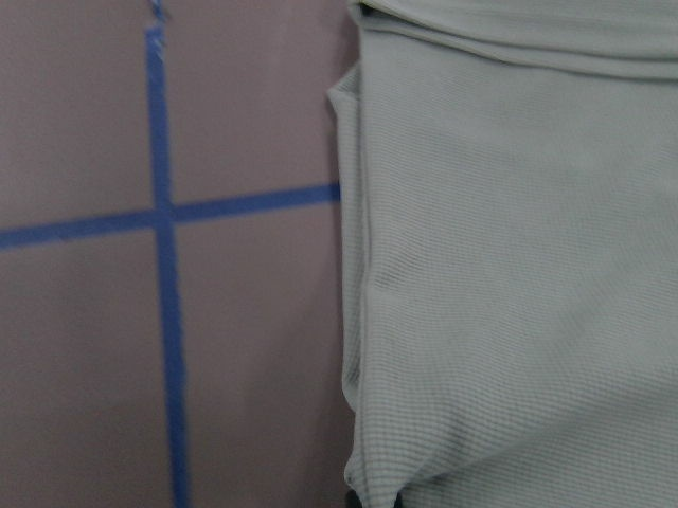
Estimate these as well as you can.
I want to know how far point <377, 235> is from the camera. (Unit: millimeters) 230 mm.
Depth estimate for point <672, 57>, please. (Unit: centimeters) 26.8 cm.
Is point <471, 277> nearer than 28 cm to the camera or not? Yes.
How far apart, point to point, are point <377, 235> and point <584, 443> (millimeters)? 120 mm.
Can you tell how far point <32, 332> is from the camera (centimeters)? 22.8 cm.
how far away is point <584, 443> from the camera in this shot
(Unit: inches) 7.6 in.
